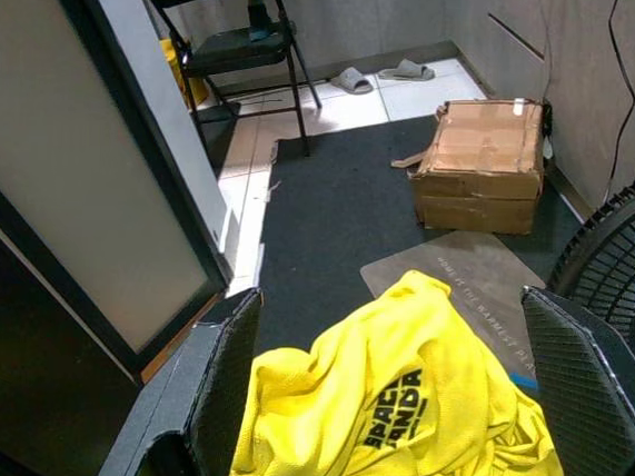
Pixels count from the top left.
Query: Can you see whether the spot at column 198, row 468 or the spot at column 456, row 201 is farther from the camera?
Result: The spot at column 456, row 201
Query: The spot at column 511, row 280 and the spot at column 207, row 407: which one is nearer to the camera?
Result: The spot at column 207, row 407
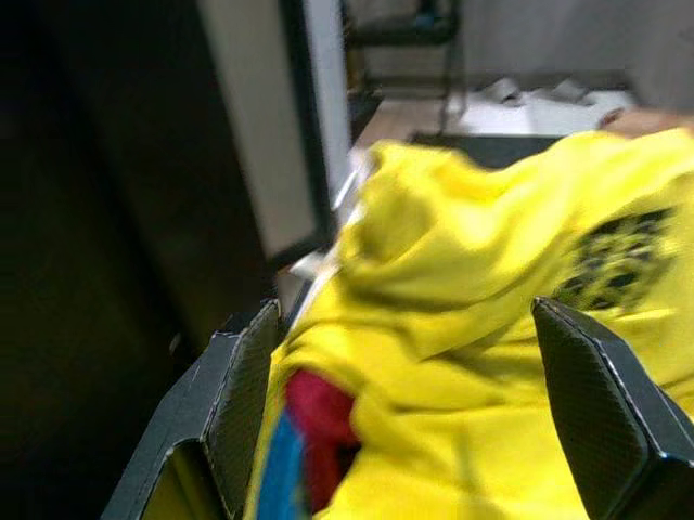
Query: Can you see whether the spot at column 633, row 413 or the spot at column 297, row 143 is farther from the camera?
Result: The spot at column 297, row 143
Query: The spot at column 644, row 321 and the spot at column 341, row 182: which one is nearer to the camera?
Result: The spot at column 644, row 321
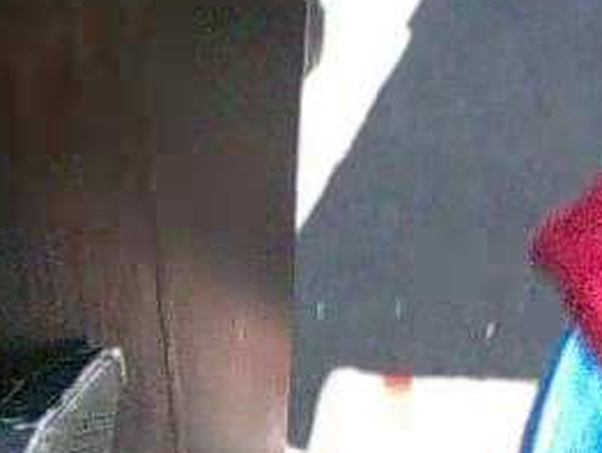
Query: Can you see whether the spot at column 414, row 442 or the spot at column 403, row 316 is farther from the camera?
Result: The spot at column 403, row 316
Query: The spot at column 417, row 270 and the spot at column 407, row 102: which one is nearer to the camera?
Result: The spot at column 417, row 270
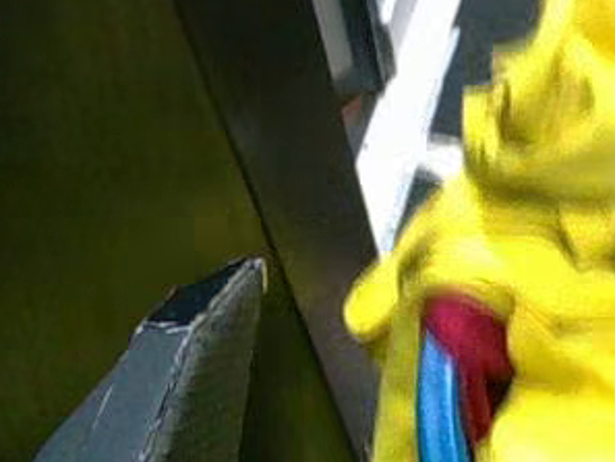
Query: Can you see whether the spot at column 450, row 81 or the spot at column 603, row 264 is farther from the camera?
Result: The spot at column 450, row 81
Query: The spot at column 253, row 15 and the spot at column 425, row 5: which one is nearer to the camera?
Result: The spot at column 253, row 15
